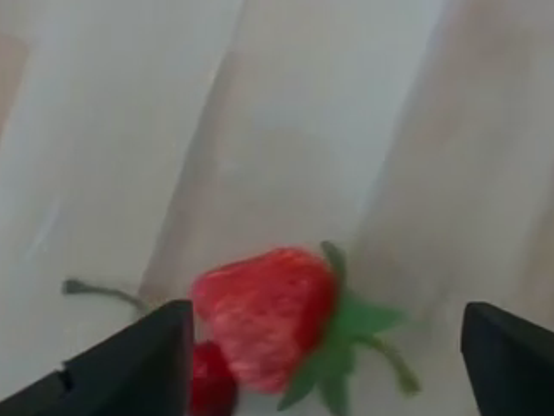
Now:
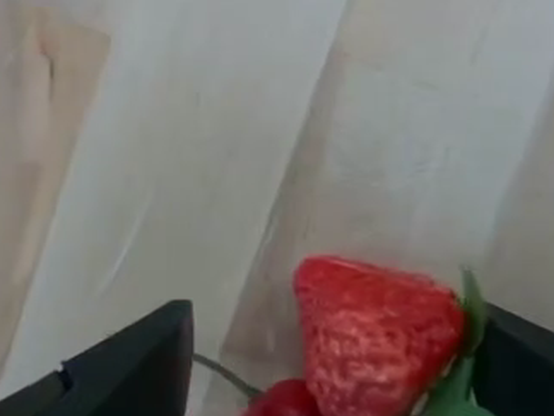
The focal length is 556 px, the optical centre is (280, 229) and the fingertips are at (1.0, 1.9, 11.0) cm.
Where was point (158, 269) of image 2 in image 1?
[73, 249]
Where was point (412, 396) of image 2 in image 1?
[297, 350]
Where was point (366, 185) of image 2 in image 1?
[253, 177]
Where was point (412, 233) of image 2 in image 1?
[294, 214]
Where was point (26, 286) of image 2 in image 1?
out of view
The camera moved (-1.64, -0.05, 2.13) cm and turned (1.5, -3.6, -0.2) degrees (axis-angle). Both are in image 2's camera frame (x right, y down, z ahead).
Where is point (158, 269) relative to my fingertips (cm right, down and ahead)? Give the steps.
In image 1: (73, 249)
Lens distortion: small
Without the rotation = (73, 249) rotated by (-1.5, 3.6, 0.2) degrees = (112, 262)
Disparity in x = 112 - 158 = -46 px
Pixels from centre = 112 - 280 = -168 px
Depth = (focal length * move right - pixels from centre * move ahead) / disparity = (556 * (-1.64) - (-168) * 2.13) / (-46) = (-911.84 - (-357.84)) / (-46) = -554 / (-46) = 12.0 cm
Right of the camera = (x - centre x) * depth / focal length = (158 - 280) * 12.0 / 556 = -2.6 cm
Down from the camera = (y - centre y) * depth / focal length = (269 - 229) * 12.0 / 556 = 0.9 cm
Offset = (right, down, depth) - fingertips = (-2.6, 0.9, 12.0) - (1.0, 1.9, 11.0) = (-3.6, -1.0, 1.0) cm
Between the fingers? maybe
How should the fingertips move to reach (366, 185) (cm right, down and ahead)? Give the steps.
In image 1: (253, 177)
Lens distortion: small
Without the rotation = (253, 177) rotated by (-1.5, 3.6, 0.2) degrees = (288, 192)
Disparity in x = 288 - 366 = -78 px
Pixels from centre = 288 - 280 = 8 px
Depth = (focal length * move right - pixels from centre * move ahead) / disparity = (556 * (-1.64) - 8 * 2.13) / (-78) = (-911.84 - 17.04) / (-78) = -928.88 / (-78) = 11.9 cm
Right of the camera = (x - centre x) * depth / focal length = (366 - 280) * 11.9 / 556 = 1.8 cm
Down from the camera = (y - centre y) * depth / focal length = (185 - 229) * 11.9 / 556 = -0.9 cm
Offset = (right, down, depth) - fingertips = (1.8, -0.9, 11.9) - (1.0, 1.9, 11.0) = (0.8, -2.8, 0.9) cm
Between the fingers? no
